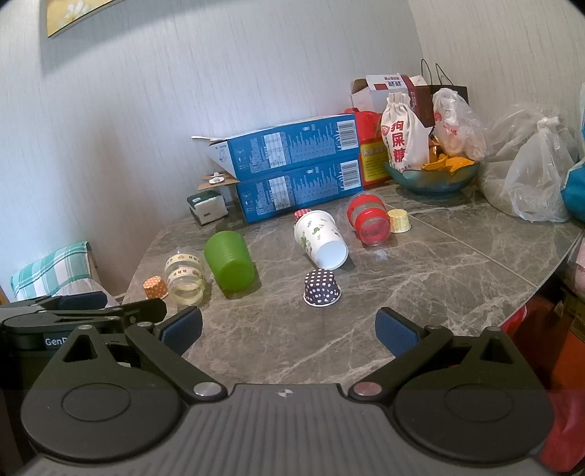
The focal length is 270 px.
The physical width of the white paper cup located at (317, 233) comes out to 2.3 inches.
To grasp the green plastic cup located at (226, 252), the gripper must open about 2.4 inches.
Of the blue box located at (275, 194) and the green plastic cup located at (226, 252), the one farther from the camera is the blue box.
